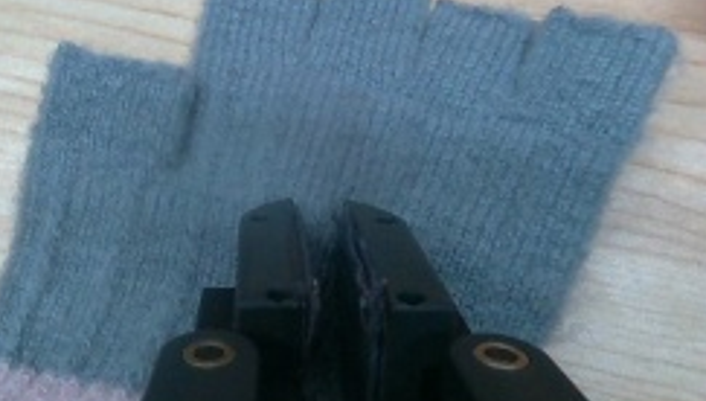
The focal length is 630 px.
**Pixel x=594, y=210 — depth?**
0.107 m.

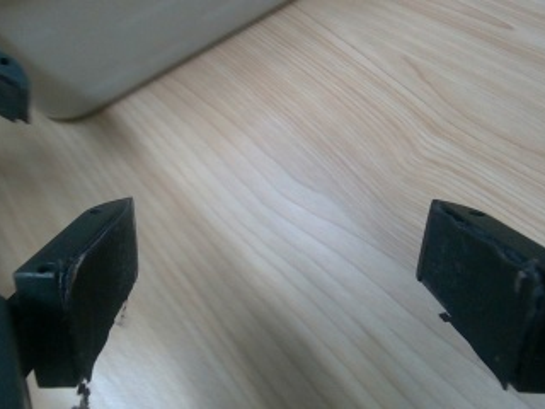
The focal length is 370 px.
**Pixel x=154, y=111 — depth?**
0.199 m.

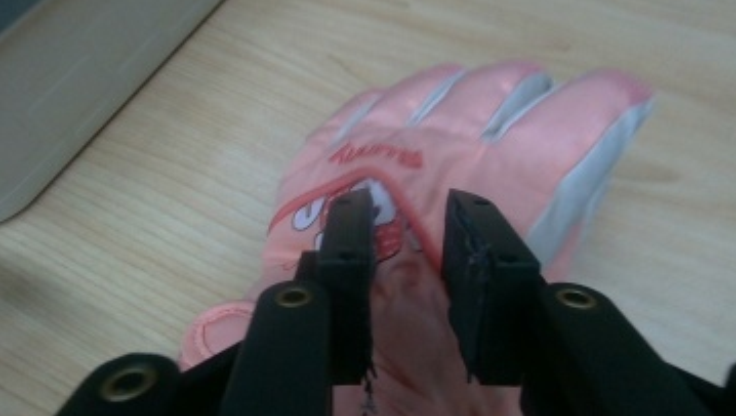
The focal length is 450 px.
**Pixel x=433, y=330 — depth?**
0.105 m.

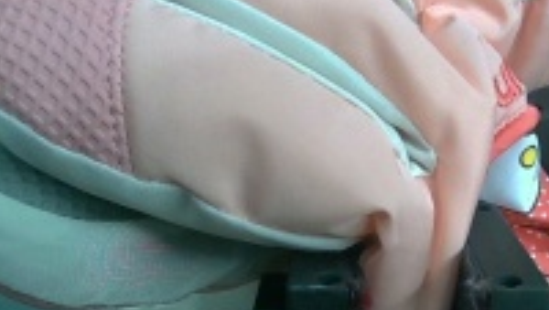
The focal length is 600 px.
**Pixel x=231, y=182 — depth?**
0.071 m.

